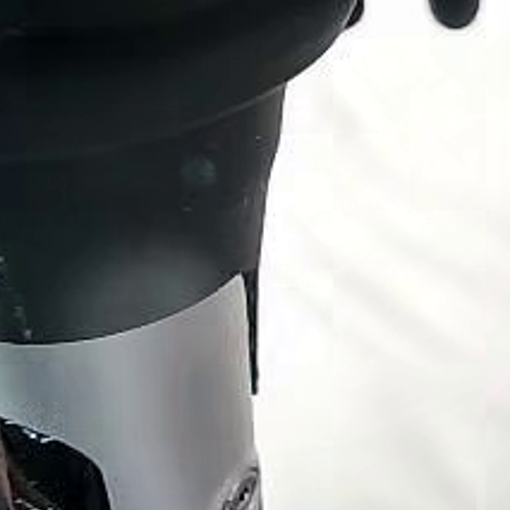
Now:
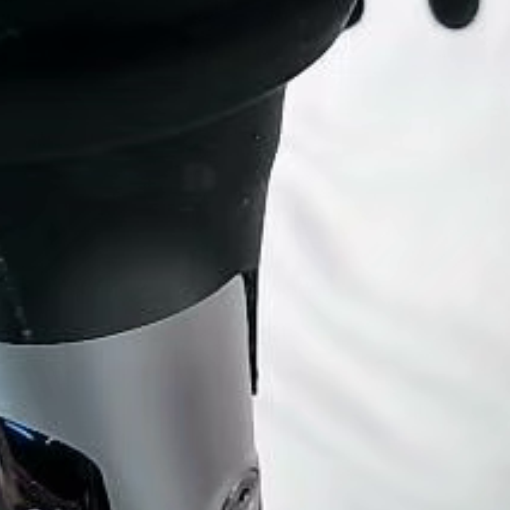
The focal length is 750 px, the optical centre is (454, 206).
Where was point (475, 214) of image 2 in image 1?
out of view
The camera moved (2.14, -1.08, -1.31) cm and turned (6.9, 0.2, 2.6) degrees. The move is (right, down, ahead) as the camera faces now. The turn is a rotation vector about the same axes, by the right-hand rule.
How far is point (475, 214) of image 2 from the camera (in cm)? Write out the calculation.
Same point in image 1: out of view, so can't triangulate
Estimated depth ≈ 36.1 cm
